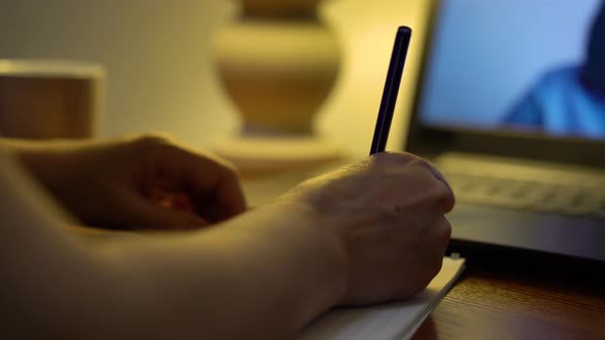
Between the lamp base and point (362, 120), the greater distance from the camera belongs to point (362, 120).
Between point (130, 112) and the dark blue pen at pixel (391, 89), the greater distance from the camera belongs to point (130, 112).
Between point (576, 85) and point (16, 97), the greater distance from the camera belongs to point (576, 85).
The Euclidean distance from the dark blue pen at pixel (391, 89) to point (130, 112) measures eight hundred thirty-two millimetres.
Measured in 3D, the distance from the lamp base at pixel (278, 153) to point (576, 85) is three hundred eight millimetres.
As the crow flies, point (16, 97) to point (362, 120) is five hundred ninety millimetres.
